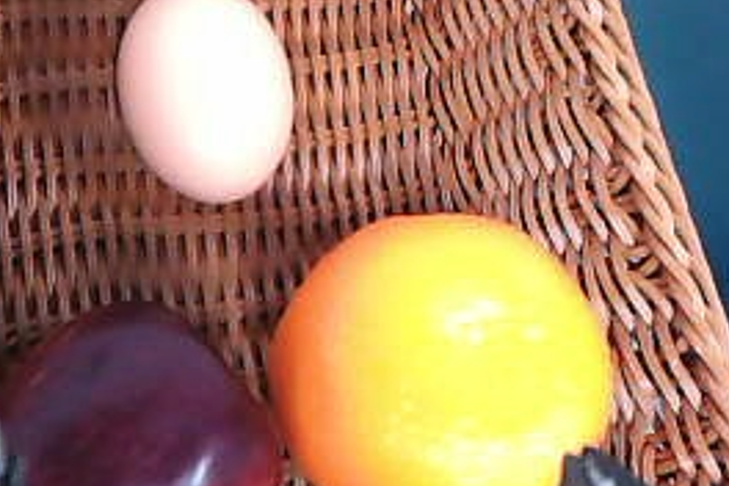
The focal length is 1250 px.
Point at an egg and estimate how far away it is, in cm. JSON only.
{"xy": [202, 78], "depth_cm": 30.2}
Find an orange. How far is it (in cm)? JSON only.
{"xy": [443, 357], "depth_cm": 26.7}
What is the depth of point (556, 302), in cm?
27.8
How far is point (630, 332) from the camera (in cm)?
30.5
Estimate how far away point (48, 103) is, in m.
0.34
